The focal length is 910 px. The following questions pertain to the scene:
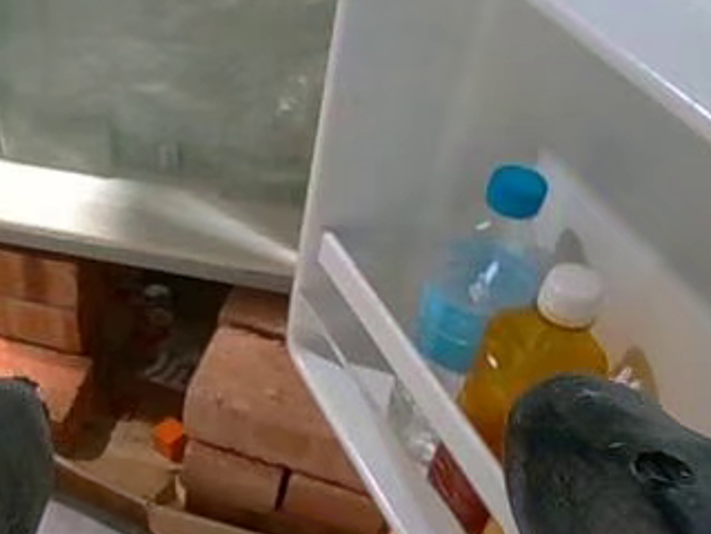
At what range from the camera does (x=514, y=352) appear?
46.1cm

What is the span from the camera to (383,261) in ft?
1.851

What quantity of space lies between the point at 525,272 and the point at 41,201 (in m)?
0.502

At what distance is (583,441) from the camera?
0.086 m

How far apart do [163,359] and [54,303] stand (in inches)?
5.98

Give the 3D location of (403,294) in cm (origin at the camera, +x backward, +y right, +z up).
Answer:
(-55.6, 2.7, -1.7)

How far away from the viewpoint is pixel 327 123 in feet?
1.707

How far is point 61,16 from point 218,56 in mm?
135

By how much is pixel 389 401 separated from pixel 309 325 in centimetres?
8.8

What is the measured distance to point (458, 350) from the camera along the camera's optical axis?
49.9 cm

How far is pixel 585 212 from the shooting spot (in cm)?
45.9

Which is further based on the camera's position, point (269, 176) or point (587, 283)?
point (269, 176)

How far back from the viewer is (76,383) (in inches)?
34.61

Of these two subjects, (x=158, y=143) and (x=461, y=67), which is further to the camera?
(x=158, y=143)

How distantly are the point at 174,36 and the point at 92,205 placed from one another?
0.168 meters

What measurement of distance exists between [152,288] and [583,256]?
0.631 m

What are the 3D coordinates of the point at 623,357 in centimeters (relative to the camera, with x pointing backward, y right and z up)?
(-44.2, 12.3, -4.3)

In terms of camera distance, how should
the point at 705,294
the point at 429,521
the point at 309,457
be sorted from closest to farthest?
the point at 705,294, the point at 429,521, the point at 309,457

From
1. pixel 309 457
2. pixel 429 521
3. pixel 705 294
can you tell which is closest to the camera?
pixel 705 294

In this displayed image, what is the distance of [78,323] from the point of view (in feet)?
2.893

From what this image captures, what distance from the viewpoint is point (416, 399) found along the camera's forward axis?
500 mm

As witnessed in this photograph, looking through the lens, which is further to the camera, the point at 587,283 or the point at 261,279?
the point at 261,279

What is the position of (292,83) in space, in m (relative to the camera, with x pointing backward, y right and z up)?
(-0.772, -0.055, 0.150)
